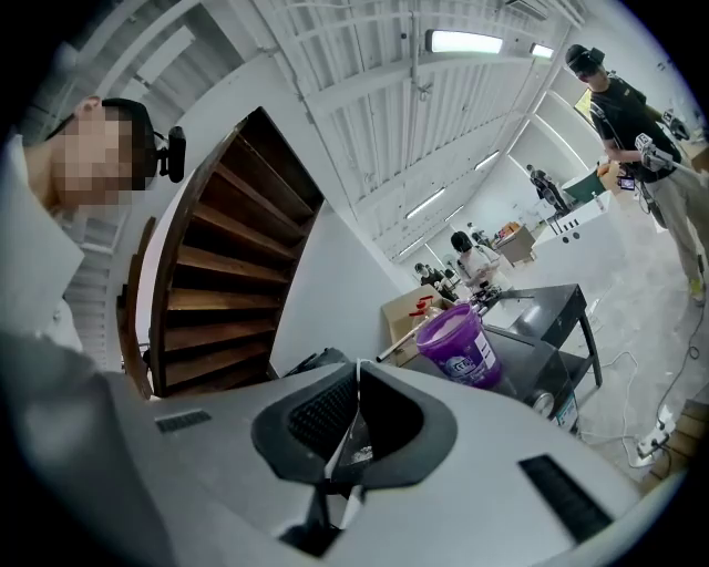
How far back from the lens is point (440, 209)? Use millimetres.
Approx. 4652 mm.

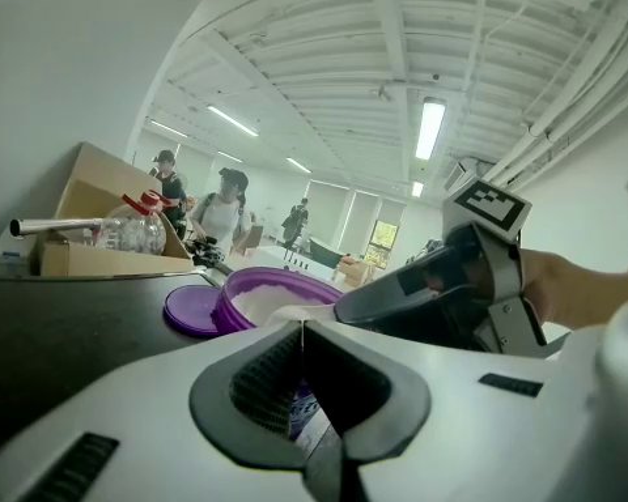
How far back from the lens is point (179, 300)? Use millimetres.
Approx. 351 mm.

